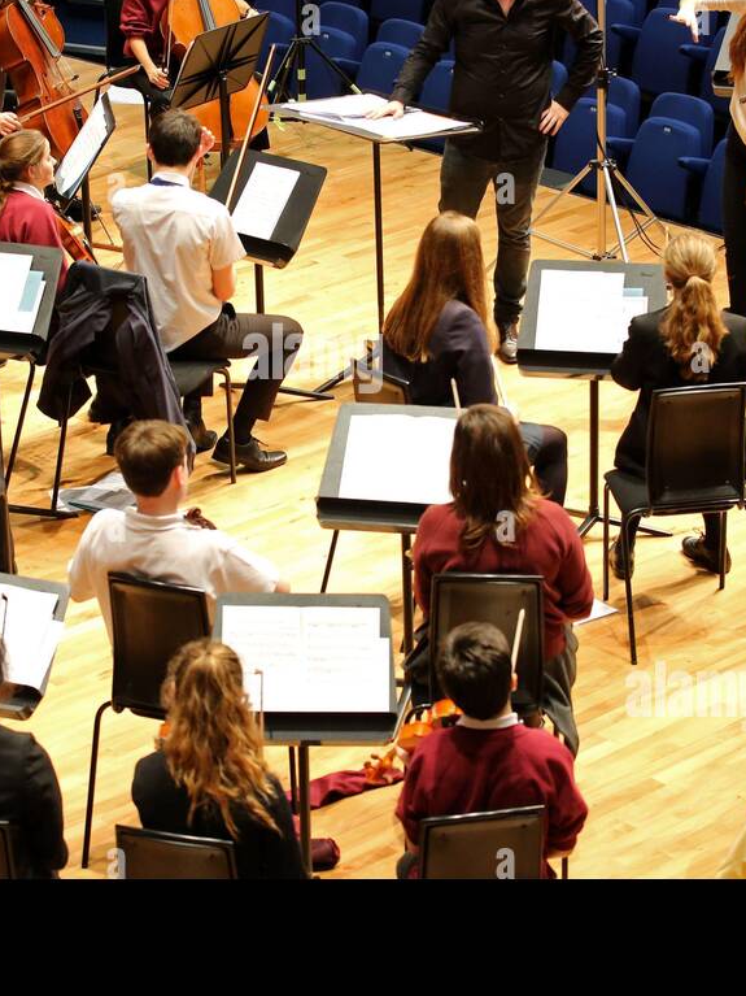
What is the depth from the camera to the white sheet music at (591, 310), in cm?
616.8
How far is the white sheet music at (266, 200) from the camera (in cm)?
721.5
